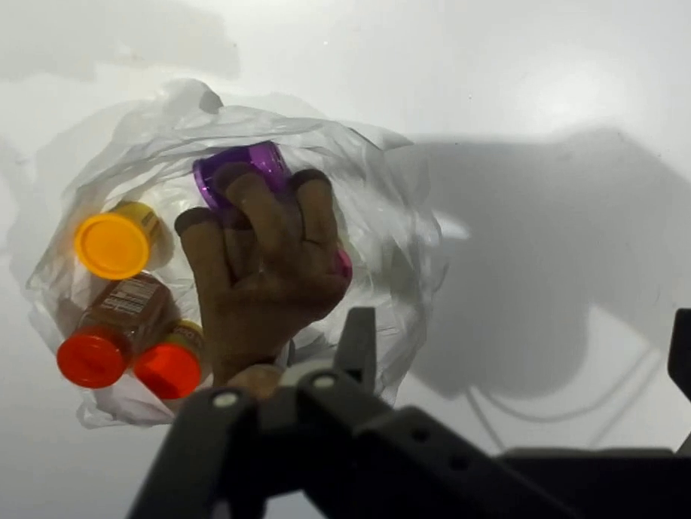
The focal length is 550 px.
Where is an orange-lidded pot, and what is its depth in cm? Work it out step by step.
Position in the image: (111, 245)
Edge pixels: (105, 212), (136, 274)
Apparent span = √((136 - 105)² + (274 - 212)²) = 69 px
Real span ≈ 5.0 cm
Depth = focal length × real span / apparent span = 550 × 5.0 / 69 = 39.9 cm
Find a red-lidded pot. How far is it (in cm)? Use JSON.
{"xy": [167, 370], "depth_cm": 44.8}
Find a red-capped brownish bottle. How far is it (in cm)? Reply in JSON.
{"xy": [129, 308], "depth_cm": 41.6}
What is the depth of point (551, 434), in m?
0.600
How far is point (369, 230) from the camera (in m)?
0.469
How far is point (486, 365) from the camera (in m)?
0.556
